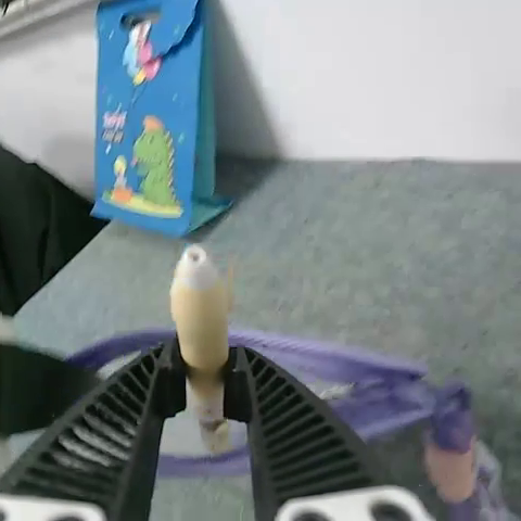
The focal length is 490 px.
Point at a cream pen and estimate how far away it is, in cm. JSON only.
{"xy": [200, 293], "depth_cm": 9.9}
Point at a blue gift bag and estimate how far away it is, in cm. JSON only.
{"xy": [156, 129], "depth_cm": 54.3}
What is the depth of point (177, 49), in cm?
50.2
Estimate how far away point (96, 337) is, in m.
0.489
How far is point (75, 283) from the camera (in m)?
0.578
